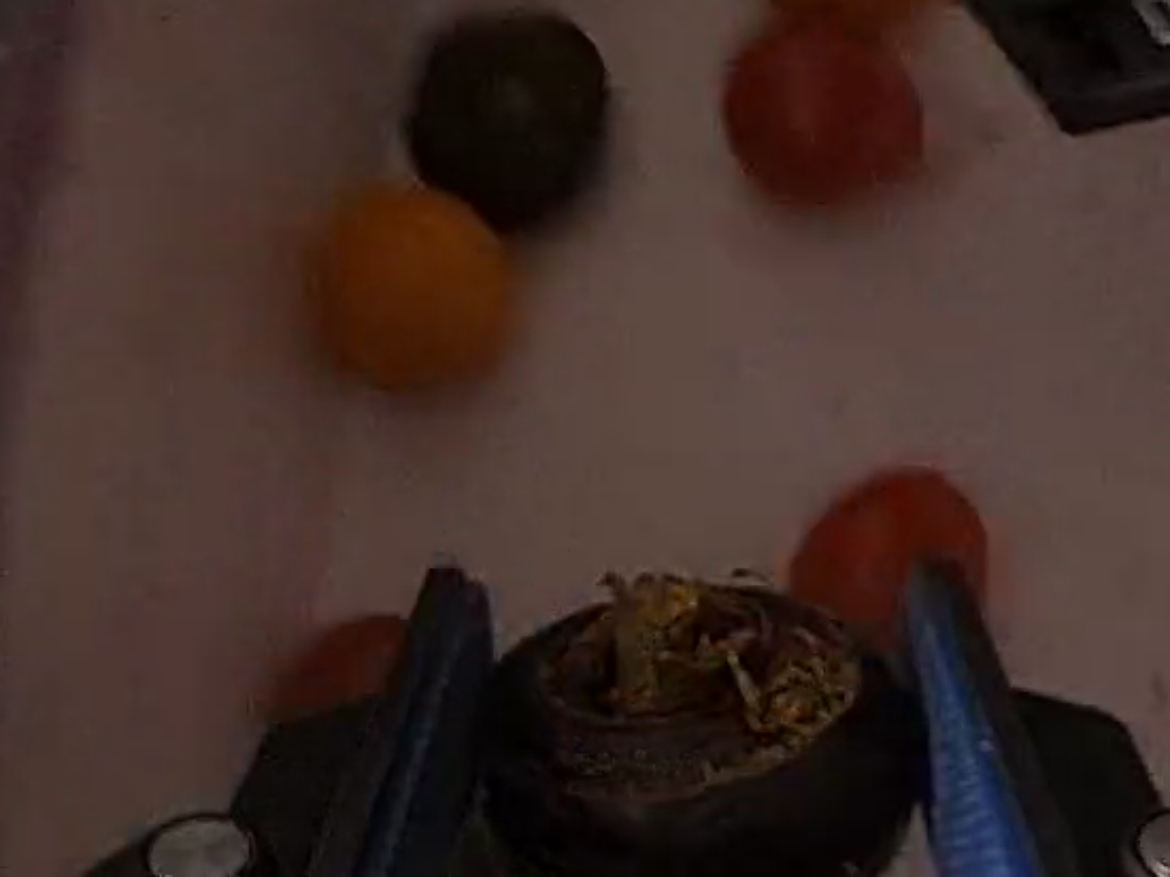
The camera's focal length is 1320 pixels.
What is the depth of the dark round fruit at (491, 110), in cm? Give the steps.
True size ≈ 3.9 cm
Edges: (416, 85), (603, 148)
Size in the image = √((603 − 416)² + (148 − 85)²) = 197 px
Distance = focal length × true size ÷ size in the image = 1320 × 3.9 ÷ 197 = 26.1 cm
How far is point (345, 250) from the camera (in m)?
0.23
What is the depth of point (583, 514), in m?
0.25
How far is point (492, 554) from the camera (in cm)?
24.8
